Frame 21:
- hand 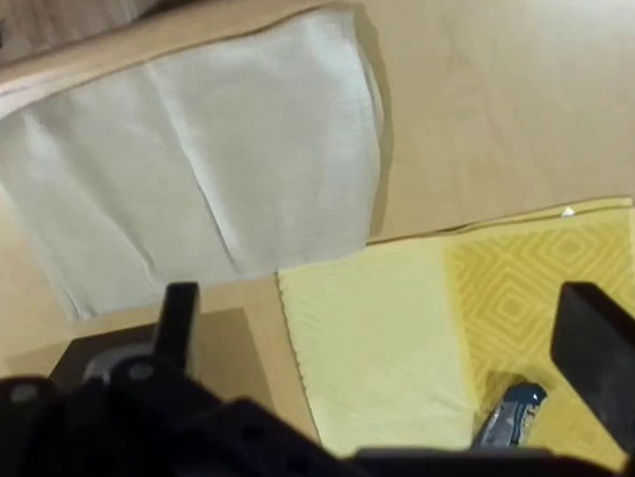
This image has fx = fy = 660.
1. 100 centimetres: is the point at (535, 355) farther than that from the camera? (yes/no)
No
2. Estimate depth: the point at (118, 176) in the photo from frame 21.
Approx. 59.2 centimetres
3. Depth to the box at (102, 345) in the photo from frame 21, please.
Approx. 64.7 centimetres
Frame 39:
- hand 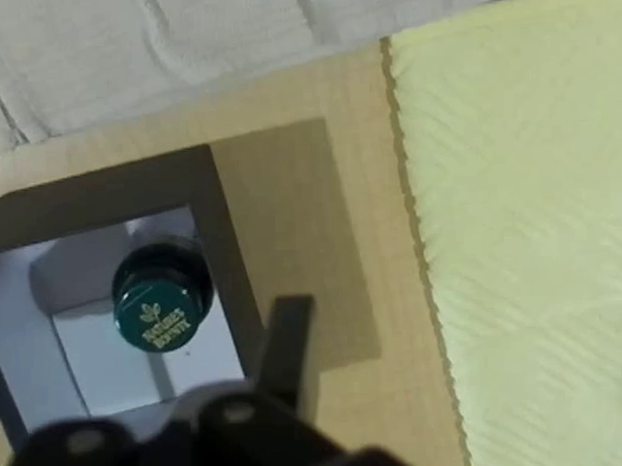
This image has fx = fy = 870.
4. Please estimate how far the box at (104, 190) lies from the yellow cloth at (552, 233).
Approx. 26.1 centimetres
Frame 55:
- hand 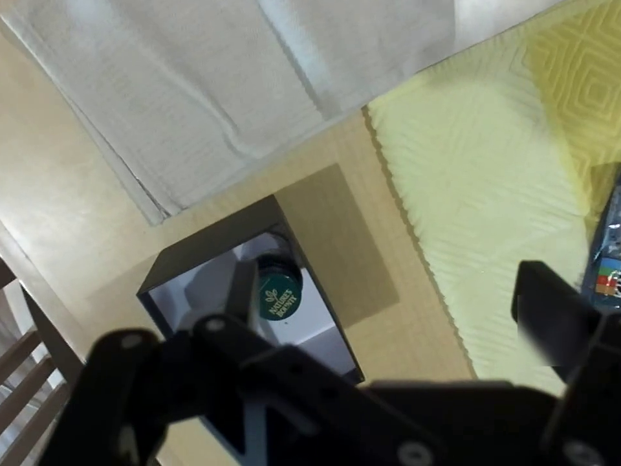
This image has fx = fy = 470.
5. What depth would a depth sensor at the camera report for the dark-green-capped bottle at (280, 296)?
Approx. 35.4 centimetres
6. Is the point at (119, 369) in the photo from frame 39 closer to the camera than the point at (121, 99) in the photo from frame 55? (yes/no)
No
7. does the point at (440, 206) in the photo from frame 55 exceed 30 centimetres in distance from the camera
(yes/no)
Yes
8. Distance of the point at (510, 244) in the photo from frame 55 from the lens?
Approx. 48.2 centimetres
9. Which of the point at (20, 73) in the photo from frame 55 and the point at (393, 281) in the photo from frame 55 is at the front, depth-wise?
The point at (20, 73) in the photo from frame 55
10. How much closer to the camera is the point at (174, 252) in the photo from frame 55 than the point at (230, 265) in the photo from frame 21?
21.7 centimetres
